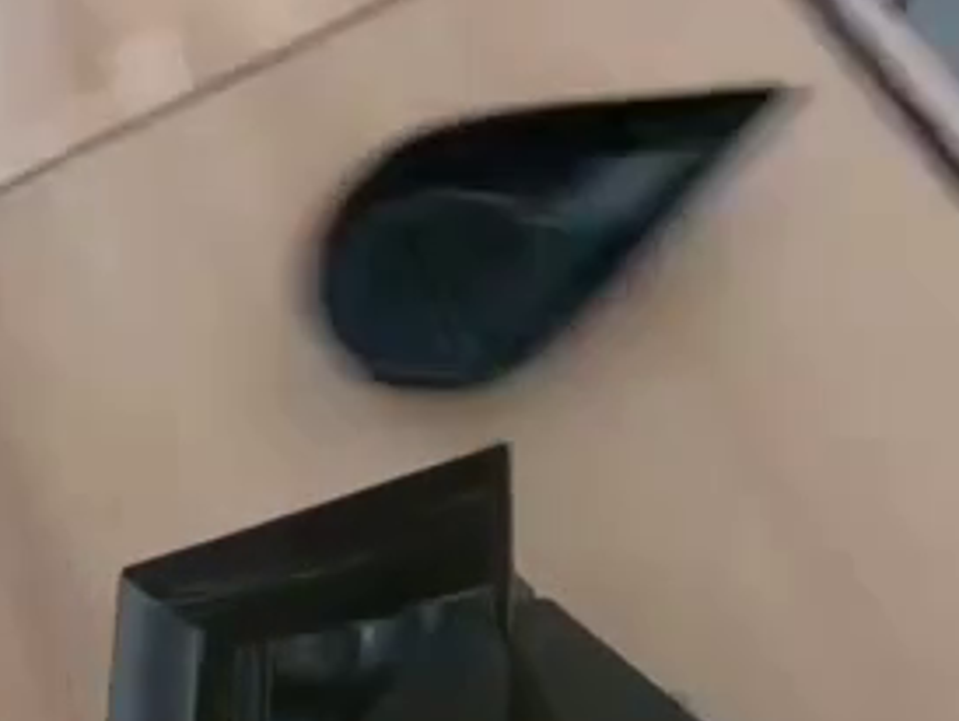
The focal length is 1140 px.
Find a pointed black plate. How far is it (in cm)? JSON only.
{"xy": [509, 208], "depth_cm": 22.5}
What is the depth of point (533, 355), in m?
0.223
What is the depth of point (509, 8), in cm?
26.6
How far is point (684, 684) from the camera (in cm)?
20.3
